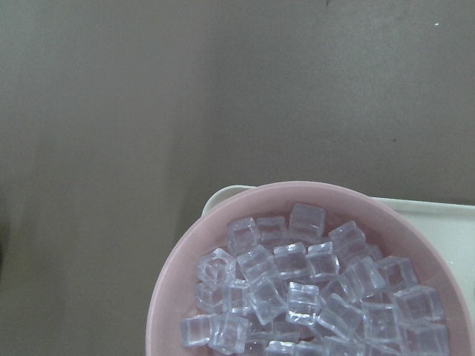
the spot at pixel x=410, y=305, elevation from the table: 77 mm
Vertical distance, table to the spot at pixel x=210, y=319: 62 mm
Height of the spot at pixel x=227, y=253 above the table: 58 mm
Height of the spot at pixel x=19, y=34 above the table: 0 mm
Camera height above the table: 330 mm
